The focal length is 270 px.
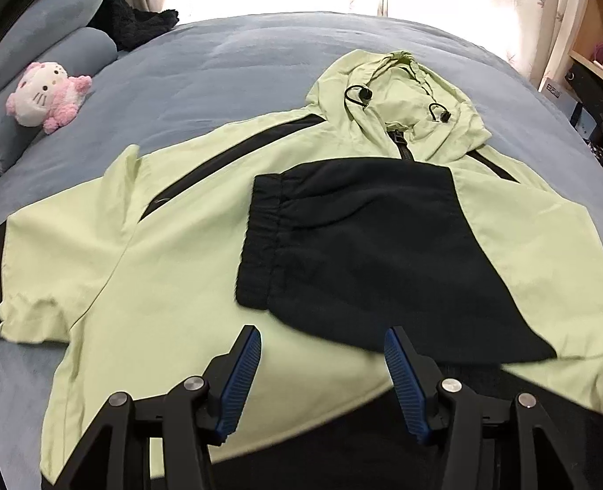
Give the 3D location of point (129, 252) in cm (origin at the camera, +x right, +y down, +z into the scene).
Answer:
(-12.9, 0.4, 17.4)

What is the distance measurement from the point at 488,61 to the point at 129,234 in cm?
102.4

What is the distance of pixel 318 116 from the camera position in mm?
276

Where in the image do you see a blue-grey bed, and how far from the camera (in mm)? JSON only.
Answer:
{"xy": [233, 62], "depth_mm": 427}

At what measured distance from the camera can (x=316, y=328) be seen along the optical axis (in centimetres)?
15.5

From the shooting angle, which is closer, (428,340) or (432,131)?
(428,340)

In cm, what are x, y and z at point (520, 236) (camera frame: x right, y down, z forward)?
(22.0, -1.3, 20.9)

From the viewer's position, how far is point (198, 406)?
0.239 ft

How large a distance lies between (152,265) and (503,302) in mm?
261

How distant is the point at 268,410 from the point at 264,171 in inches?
7.04

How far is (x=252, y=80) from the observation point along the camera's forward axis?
1.217ft

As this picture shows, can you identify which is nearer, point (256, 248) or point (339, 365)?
point (339, 365)

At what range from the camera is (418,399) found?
0.220 feet

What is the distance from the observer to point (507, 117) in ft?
1.163

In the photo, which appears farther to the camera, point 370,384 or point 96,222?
point 96,222

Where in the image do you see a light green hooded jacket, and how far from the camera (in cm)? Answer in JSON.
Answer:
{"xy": [153, 274], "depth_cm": 16.7}

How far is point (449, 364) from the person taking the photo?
0.457 feet

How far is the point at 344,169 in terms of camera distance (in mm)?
227

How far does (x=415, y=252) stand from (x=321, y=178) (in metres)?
0.096
